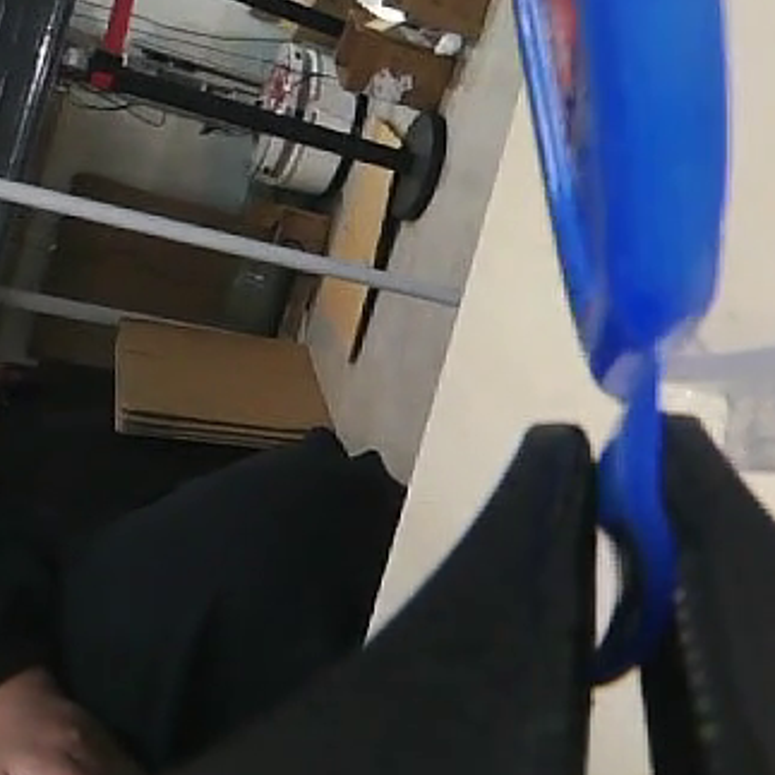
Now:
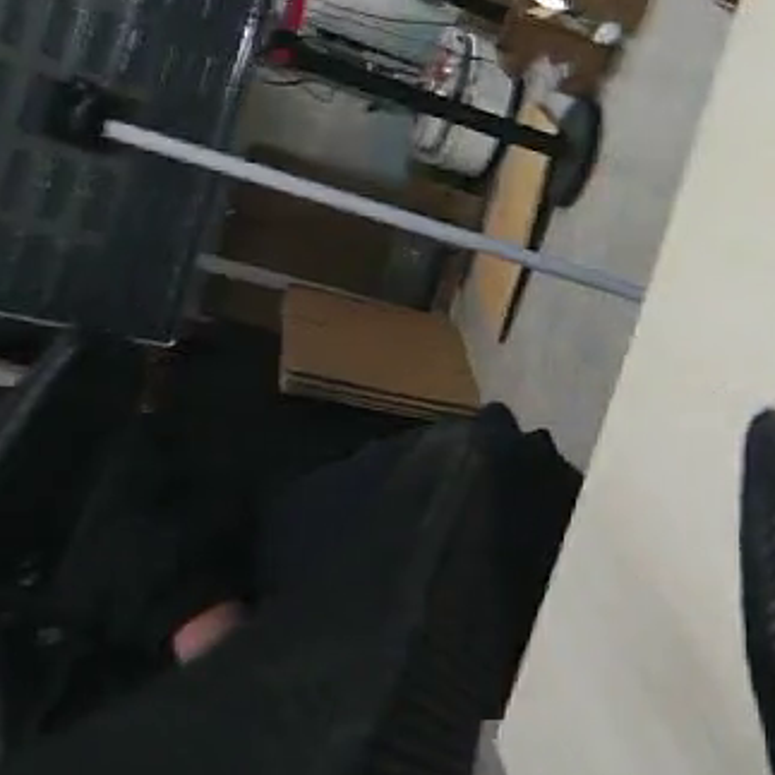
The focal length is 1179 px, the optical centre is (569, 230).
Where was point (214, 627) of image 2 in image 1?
[21, 701]
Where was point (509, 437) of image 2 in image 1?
[333, 462]
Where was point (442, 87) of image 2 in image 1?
[281, 105]
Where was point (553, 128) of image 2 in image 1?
[397, 142]
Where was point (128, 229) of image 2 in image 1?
out of view
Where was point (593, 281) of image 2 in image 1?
[439, 297]
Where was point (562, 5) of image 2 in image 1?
[401, 18]
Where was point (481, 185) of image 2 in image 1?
[325, 204]
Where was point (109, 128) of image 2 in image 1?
out of view
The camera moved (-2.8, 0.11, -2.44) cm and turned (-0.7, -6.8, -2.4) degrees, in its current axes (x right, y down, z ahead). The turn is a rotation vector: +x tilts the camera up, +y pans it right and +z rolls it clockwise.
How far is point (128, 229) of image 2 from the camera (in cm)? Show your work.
In image 1: out of view, so can't triangulate
Estimated depth ≈ 118.4 cm
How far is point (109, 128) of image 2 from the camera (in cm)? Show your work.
In image 1: out of view, so can't triangulate
Estimated depth ≈ 112.6 cm
